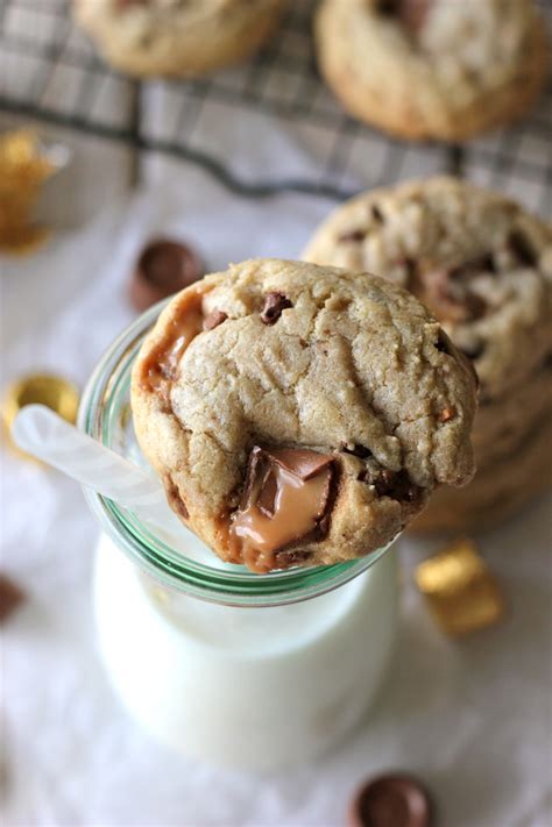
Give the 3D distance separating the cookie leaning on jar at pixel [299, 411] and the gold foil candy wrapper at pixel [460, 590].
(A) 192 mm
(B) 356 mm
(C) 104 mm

A

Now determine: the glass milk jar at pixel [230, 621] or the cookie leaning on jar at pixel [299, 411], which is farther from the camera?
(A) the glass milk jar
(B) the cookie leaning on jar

A

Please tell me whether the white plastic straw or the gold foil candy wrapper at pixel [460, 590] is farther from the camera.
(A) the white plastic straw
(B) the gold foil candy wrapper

B

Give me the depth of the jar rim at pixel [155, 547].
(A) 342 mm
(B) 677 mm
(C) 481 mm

A

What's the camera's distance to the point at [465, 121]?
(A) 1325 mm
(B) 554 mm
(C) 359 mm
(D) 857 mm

B

